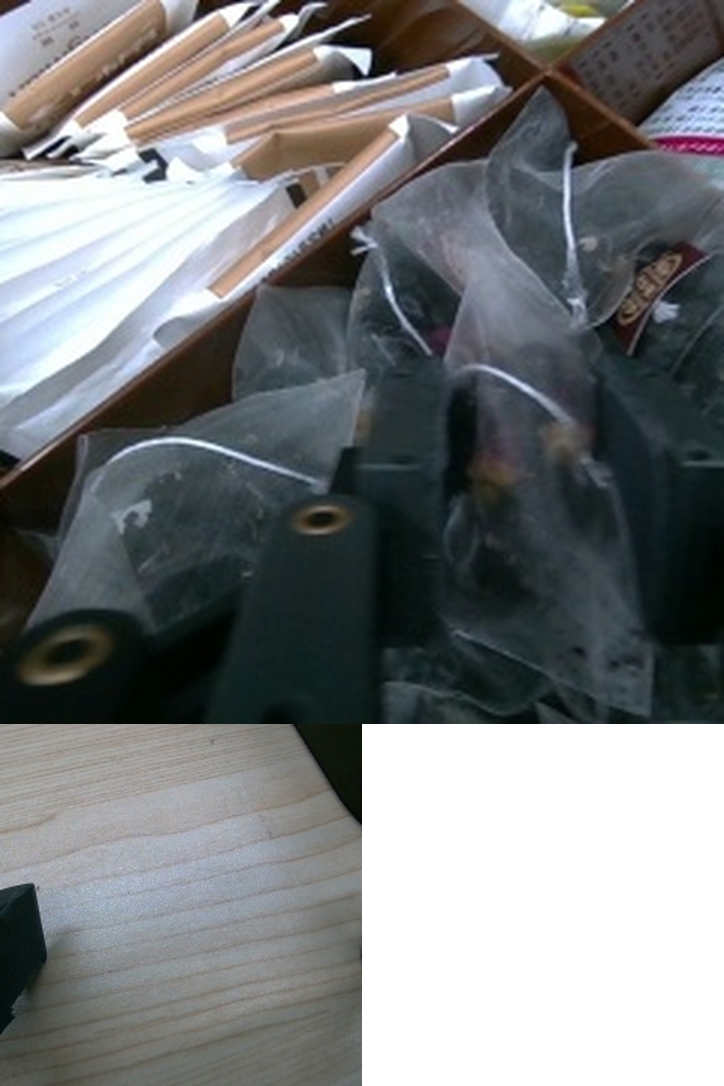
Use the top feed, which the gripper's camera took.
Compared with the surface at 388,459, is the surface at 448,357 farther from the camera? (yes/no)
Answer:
yes
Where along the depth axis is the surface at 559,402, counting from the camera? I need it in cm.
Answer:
8.2 cm
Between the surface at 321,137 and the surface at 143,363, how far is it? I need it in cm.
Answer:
5.1 cm
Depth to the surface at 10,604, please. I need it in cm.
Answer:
9.8 cm
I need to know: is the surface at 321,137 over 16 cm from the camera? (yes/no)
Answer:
no
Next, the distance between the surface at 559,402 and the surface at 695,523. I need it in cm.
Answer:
2.4 cm
